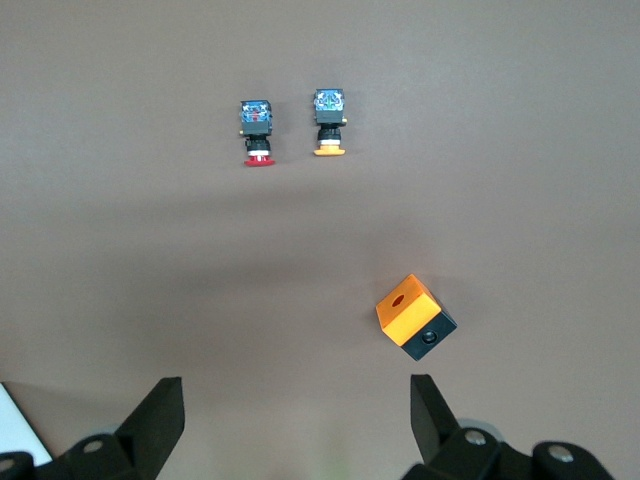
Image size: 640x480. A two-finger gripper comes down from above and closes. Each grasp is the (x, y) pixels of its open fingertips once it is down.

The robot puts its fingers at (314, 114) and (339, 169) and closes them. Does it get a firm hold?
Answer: No

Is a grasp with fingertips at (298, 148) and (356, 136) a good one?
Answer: Yes

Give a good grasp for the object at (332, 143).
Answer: [[308, 123], [354, 123]]

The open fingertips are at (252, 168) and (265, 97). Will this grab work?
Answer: Yes

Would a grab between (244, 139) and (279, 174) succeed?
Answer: No

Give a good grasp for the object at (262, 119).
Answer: [[235, 134], [280, 132]]

